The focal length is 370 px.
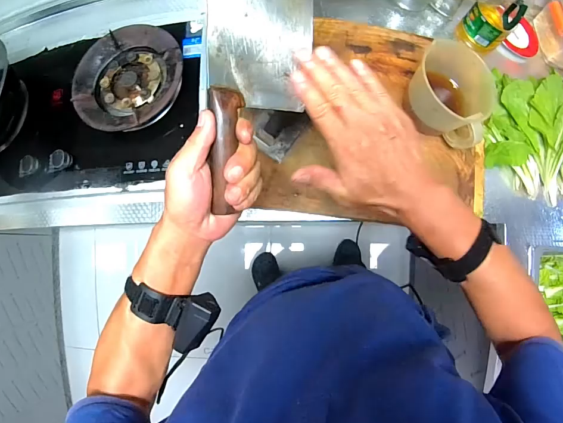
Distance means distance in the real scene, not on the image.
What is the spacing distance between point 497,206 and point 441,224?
47.9 cm

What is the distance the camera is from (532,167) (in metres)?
0.672

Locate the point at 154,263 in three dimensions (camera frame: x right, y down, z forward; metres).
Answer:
(-0.127, 0.050, 0.347)

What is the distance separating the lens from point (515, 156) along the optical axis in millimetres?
661

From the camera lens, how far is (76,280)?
150.4cm

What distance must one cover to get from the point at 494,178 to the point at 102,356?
2.606ft

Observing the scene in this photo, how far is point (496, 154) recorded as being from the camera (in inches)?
26.50

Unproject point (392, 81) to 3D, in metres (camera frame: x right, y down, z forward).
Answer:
(0.219, -0.256, 0.663)

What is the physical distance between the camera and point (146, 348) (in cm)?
35.1

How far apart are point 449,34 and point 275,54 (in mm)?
628

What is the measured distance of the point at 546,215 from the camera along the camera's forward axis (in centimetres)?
68.1

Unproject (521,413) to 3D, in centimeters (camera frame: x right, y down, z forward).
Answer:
(18.8, 14.4, 20.3)

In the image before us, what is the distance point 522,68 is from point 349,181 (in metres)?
0.730

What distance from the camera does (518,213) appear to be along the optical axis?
0.691 metres

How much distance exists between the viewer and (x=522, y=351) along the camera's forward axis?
0.943ft

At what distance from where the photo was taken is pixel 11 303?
1.073m

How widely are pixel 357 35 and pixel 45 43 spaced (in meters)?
0.753
